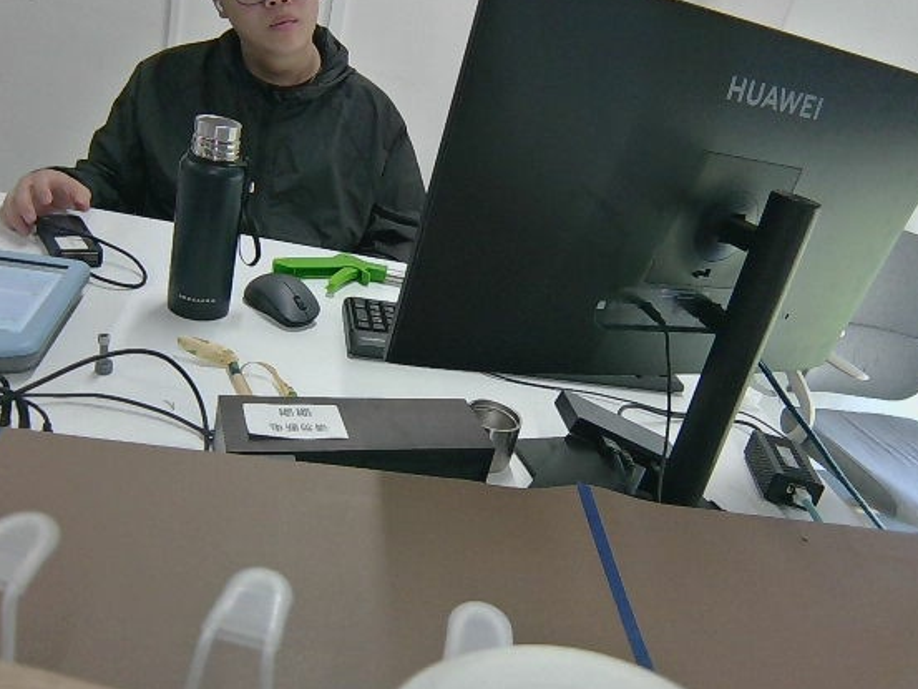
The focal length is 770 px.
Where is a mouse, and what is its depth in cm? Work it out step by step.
Location: (278, 296)
Edges: (252, 279), (315, 316)
Span in pixels = sqrt((315 - 252)^2 + (316 - 279)^2) = 73 px
Physical span: about 9.3 cm
Distance from the camera = focal length * physical span / span in pixels = 770 * 9.3 / 73 = 98.1 cm
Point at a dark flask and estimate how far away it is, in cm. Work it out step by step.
Location: (211, 168)
Edges: (198, 319), (217, 116)
Span in pixels = sqrt((217 - 198)^2 + (319 - 116)^2) = 204 px
Physical span: about 23.0 cm
Distance from the camera = focal length * physical span / span in pixels = 770 * 23.0 / 204 = 86.8 cm
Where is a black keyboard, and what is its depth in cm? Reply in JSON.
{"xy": [367, 317], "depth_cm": 95.5}
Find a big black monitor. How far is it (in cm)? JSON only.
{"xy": [625, 118], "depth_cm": 56.9}
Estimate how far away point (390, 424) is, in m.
0.666
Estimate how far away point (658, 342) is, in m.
0.709
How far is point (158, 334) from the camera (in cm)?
83.7
